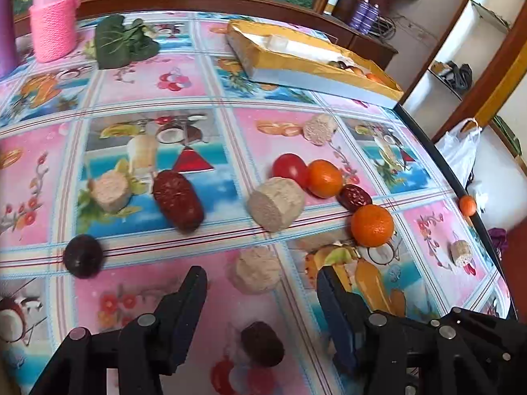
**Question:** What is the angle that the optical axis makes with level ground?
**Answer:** 50°

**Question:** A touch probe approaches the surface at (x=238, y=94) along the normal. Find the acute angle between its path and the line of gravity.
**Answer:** 0°

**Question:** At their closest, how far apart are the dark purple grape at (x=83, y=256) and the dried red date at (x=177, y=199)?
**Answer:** 4.4 centimeters

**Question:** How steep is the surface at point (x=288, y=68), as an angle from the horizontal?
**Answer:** 82°

